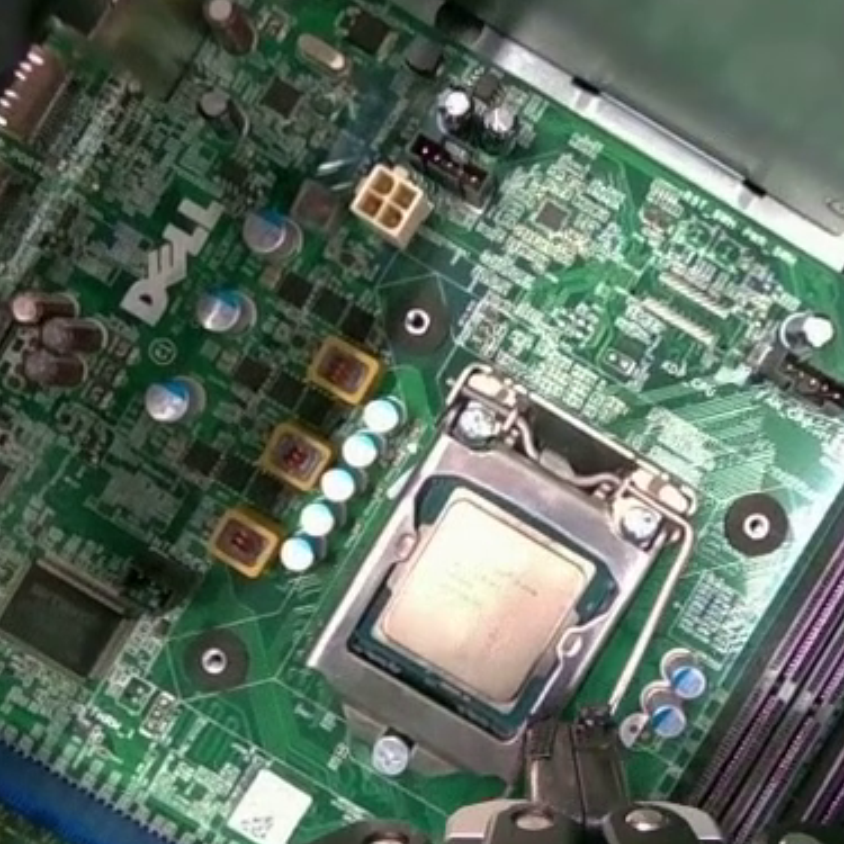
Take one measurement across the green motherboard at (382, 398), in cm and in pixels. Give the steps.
Real size ≈ 16.0 cm
Opposite edges: (131, 818), (558, 105)
Size in the image = √((558 − 131)² + (818 − 105)²) = 831 px
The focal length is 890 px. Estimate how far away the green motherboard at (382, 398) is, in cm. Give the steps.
Depth = focal length × real size / size in the image = 890 × 16.0 / 831 = 17.1 cm
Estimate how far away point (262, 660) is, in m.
0.17
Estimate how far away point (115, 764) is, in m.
0.17
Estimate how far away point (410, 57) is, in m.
0.17
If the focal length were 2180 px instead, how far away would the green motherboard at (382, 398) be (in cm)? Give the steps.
Depth = focal length × real size / size in the image = 2180 × 16.0 / 831 = 42.0 cm
